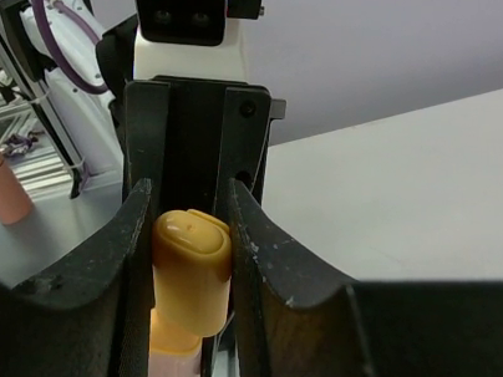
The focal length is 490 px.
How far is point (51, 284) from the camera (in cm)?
7.7
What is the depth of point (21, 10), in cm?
49.8
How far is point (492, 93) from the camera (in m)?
0.723
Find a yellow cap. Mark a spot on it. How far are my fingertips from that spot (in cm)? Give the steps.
Where the fingertips would meet: pixel (193, 194), depth ≈ 14.9 cm
Yellow cap: pixel (192, 246), depth ≈ 12.4 cm
Ahead = object depth - fingertip depth = 12.4 - 14.9 = -2.5 cm
Right of the fingertips ≈ 0.0 cm
Down from the fingertips ≈ 1.0 cm
Distance = √(ahead² + right² + down²) = √((-2.5)² + 0.0² + 1.0²) = 2.7 cm
